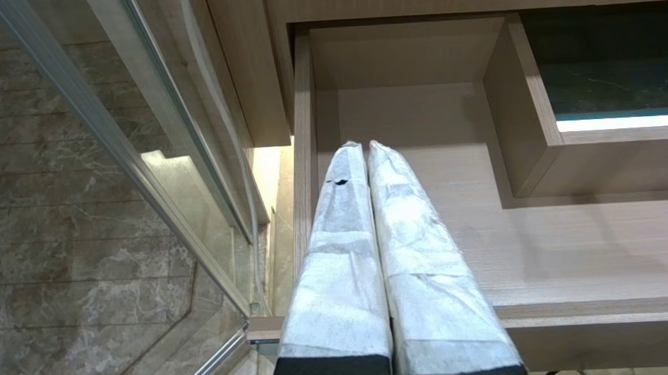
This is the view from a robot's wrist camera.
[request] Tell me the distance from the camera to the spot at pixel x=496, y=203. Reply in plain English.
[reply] 583 mm.
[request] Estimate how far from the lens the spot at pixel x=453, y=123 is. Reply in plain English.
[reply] Somewhere near 644 mm.
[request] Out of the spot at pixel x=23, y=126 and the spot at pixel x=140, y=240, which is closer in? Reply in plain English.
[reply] The closer one is the spot at pixel x=140, y=240.
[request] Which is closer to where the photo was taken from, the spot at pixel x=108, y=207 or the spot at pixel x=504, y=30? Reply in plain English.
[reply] Looks like the spot at pixel x=504, y=30.
